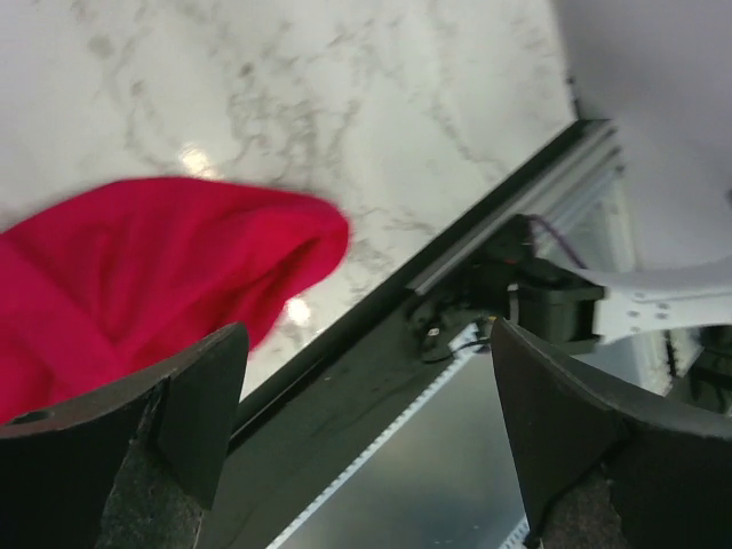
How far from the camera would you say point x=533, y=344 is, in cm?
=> 11.8
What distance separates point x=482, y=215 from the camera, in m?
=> 0.516
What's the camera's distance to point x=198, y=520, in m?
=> 0.109
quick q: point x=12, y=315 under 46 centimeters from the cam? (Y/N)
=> Y
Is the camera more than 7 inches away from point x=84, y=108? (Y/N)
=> Y
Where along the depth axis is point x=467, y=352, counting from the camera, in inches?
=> 21.6
